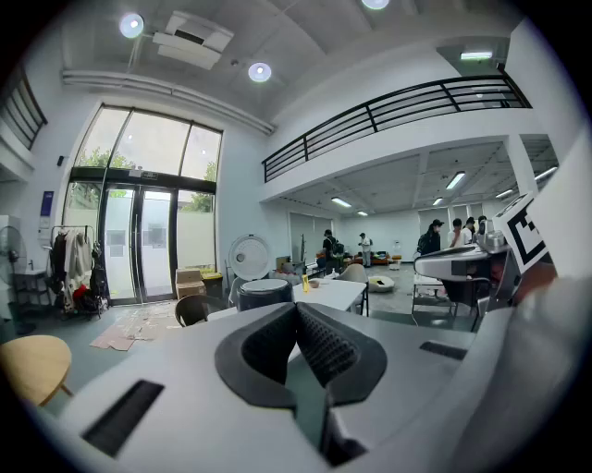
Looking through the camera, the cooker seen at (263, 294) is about 67.4cm away.
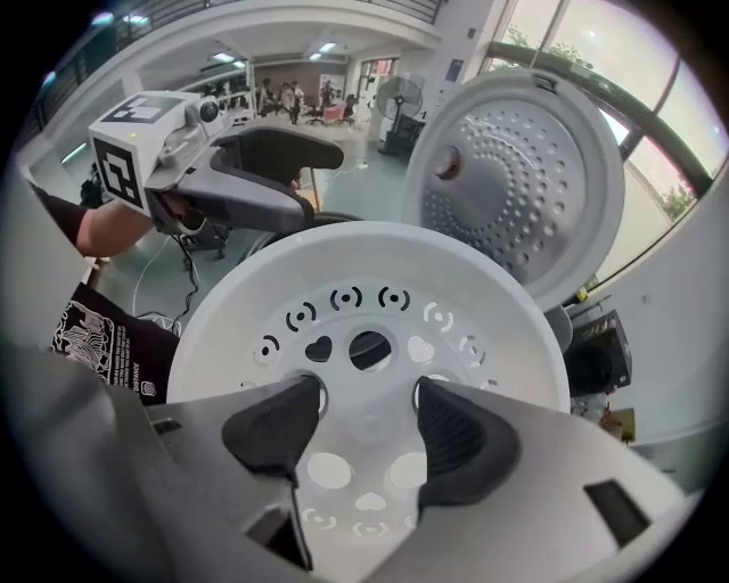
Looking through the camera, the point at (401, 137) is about 400.8cm away.
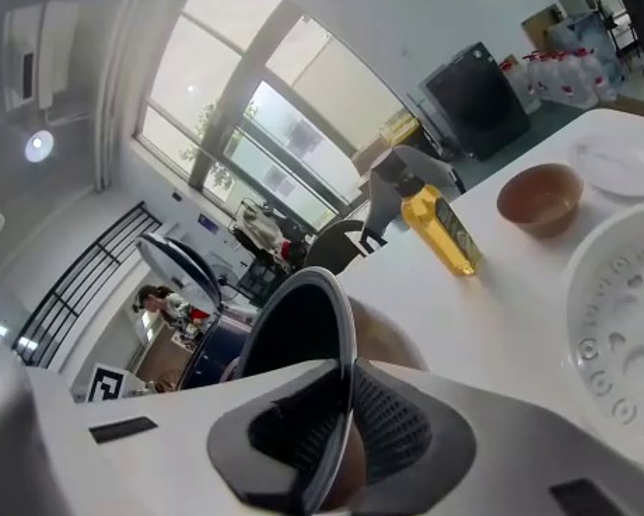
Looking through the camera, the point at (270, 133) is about 385.3cm away.
